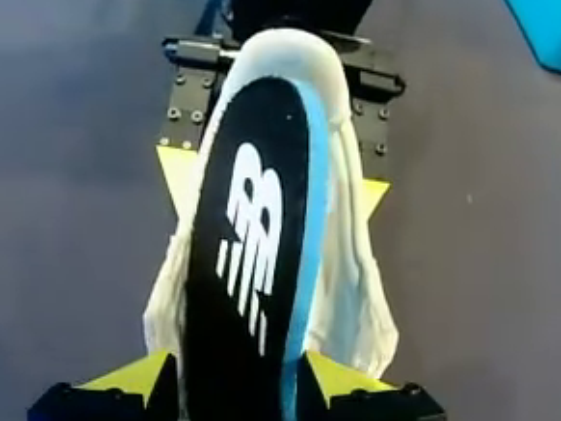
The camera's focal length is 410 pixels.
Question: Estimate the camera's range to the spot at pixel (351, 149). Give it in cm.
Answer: about 15.9 centimetres

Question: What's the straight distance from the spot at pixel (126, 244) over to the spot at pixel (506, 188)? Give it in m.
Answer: about 0.266 metres

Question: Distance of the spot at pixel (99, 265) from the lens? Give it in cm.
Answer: about 21.8 centimetres

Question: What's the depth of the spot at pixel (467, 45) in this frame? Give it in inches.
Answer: about 12.5 inches

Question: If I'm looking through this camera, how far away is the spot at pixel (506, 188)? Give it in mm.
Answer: about 271 millimetres

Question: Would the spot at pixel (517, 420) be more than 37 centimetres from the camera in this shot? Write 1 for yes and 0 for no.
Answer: 0

